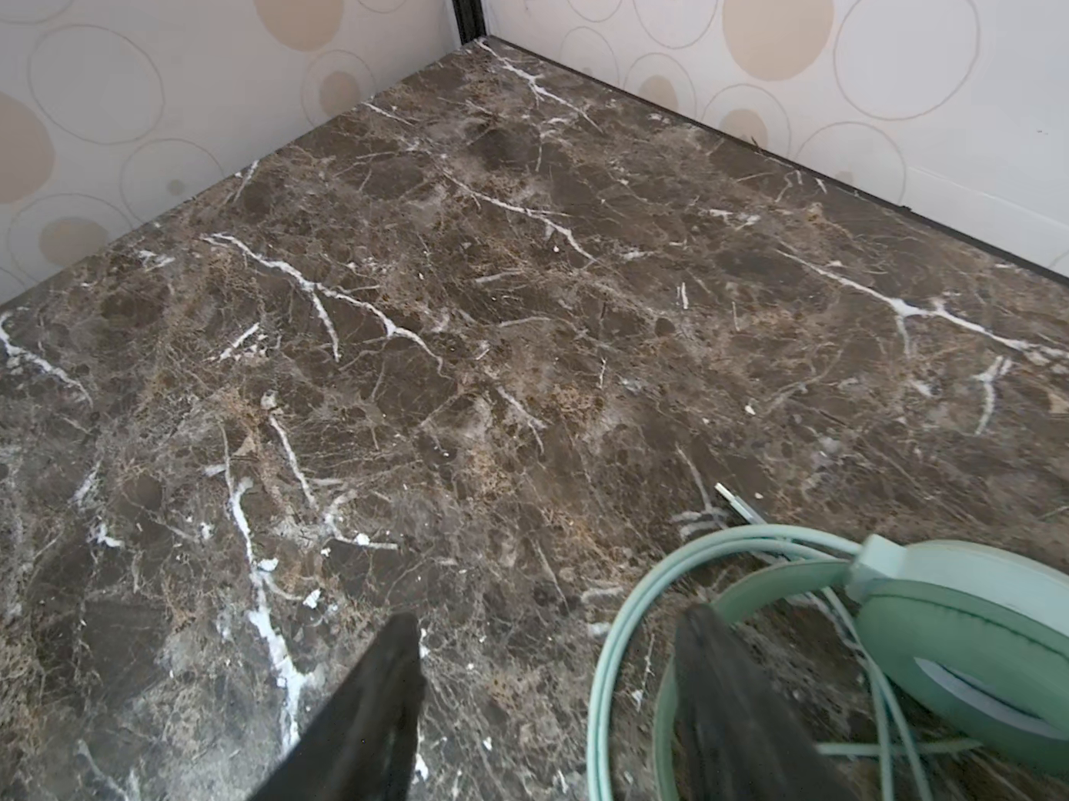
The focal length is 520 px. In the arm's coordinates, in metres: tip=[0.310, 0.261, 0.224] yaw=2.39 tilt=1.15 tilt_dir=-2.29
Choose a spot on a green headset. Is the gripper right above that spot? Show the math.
Green headset: at (1013, 651)
Where the gripper would land: (583, 729)
Gap right in the image ~ 0.157 m
Gap up in the image ~ 0.012 m
Image right, in the arm's axes = (cos(yaw), sin(yaw)) = (cos(2.39), sin(2.39)) = (-0.731, 0.683)
Image up, in the arm's axes = (-sin(yaw), cos(yaw)) = (-0.683, -0.731)
Move = gap right * image right + gap up * image up = 0.157 * (-0.731, 0.683) + 0.012 * (-0.683, -0.731) = (-0.123, 0.098) m
New position = tip + move = (0.310, 0.261) + (-0.123, 0.098) = (0.187, 0.359) m
Length of the move = sqrt((-0.123)**2 + 0.098**2) = 0.157 m
Lined up (within 0.02 m)? 0.157 >= 0.02, so no
